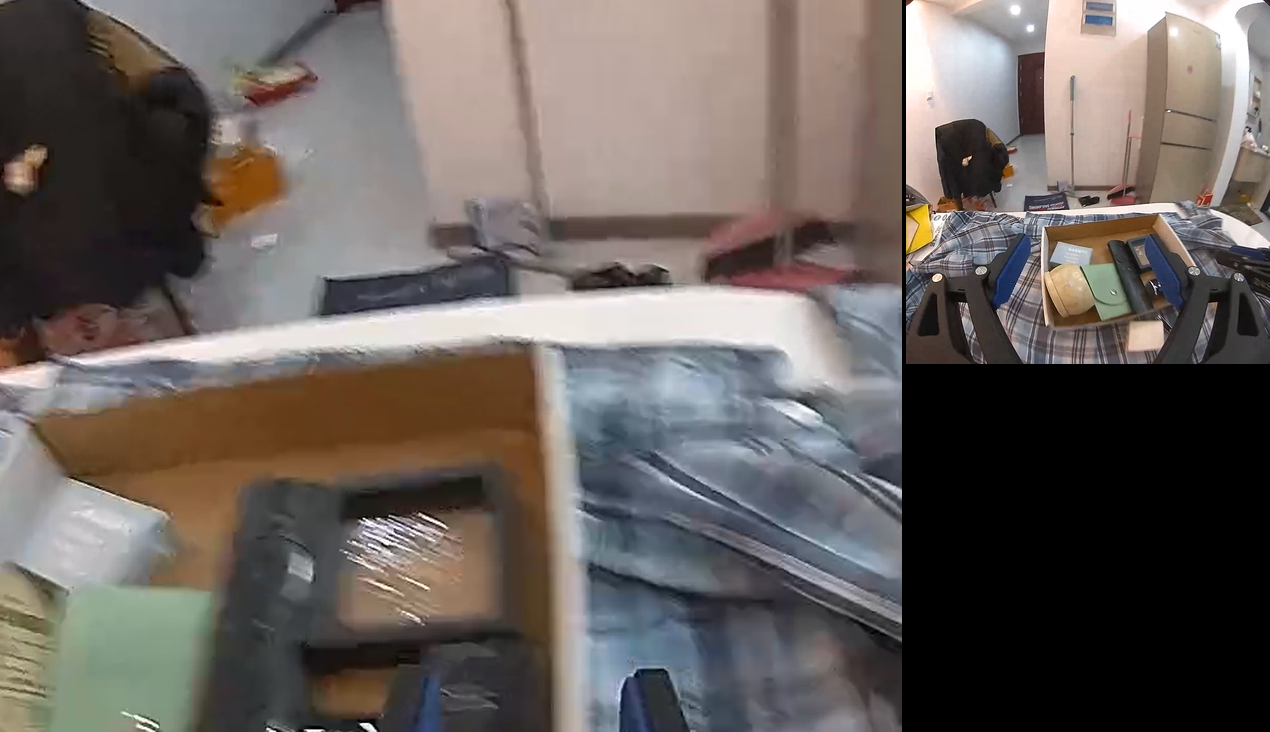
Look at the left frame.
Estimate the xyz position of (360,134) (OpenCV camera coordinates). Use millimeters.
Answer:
(-309, -785, 2609)

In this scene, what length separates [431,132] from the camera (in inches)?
67.22

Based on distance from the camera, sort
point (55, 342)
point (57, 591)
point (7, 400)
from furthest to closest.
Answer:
point (55, 342) > point (7, 400) > point (57, 591)

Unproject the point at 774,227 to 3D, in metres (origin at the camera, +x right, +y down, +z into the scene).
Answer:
(0.601, -0.279, 1.413)

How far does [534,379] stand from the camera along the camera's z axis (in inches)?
11.67

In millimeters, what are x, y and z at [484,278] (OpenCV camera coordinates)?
(70, -192, 1739)

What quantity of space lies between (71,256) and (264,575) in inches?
52.98

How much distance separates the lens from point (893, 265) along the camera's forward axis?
1.210 metres

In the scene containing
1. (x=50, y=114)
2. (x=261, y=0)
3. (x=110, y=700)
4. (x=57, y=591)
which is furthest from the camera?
(x=261, y=0)

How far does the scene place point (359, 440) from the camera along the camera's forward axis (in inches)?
12.65

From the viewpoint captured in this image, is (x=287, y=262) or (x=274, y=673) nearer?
(x=274, y=673)

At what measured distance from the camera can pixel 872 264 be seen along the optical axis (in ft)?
4.445

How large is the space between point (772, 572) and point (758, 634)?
28mm

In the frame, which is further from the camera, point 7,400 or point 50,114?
point 50,114

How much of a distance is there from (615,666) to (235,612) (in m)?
0.128

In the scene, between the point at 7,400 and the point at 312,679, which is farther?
the point at 7,400

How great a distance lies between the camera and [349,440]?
1.056 ft

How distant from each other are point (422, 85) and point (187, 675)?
156.8 centimetres

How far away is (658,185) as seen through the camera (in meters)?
1.641

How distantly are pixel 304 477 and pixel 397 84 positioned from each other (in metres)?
2.872

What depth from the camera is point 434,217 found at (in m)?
1.859

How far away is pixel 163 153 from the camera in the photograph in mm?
1370

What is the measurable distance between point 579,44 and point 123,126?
2.876 feet
